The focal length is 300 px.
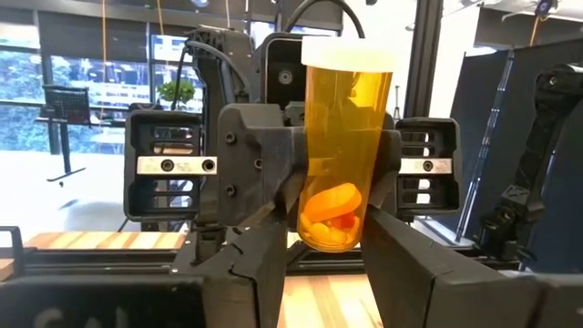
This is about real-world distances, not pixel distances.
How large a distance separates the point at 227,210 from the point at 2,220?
3284 mm

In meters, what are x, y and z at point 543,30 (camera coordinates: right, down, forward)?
(3.733, -2.045, 4.382)

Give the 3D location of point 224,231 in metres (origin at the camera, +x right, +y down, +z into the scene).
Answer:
(-0.129, 0.120, 0.543)

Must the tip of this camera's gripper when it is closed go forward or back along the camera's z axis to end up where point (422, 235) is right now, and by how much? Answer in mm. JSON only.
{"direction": "back", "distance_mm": 32}

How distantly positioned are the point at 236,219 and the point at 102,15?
4.81 m

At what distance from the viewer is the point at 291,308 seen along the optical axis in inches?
18.30

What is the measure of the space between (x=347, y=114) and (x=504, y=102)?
3.04 metres

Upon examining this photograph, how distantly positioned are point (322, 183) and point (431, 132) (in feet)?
0.39

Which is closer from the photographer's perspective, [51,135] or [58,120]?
[58,120]

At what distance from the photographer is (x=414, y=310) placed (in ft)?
0.21

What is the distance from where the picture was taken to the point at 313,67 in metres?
0.08

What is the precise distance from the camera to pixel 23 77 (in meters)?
3.73

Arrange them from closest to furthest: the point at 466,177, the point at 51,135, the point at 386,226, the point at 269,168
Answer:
the point at 386,226
the point at 269,168
the point at 466,177
the point at 51,135

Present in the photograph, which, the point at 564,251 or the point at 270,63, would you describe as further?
the point at 564,251

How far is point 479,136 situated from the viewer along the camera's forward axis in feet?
8.89

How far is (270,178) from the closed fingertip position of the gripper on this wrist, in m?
0.02

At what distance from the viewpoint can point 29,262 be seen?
508mm

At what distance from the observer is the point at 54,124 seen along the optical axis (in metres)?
3.60

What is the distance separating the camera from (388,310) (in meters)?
0.08

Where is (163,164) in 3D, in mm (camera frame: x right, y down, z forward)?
(-68, -1, 153)

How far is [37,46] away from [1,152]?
1.55m

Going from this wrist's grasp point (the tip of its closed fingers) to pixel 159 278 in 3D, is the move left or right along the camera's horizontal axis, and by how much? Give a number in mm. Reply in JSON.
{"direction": "left", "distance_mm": 27}

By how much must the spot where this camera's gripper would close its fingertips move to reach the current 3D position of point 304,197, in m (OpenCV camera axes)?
(-0.007, -0.009, -0.013)

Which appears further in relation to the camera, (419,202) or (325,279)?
(325,279)

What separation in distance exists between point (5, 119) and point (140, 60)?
6.085 feet

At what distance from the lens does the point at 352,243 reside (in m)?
0.10

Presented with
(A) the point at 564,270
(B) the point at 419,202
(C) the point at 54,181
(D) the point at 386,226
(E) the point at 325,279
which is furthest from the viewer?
(C) the point at 54,181
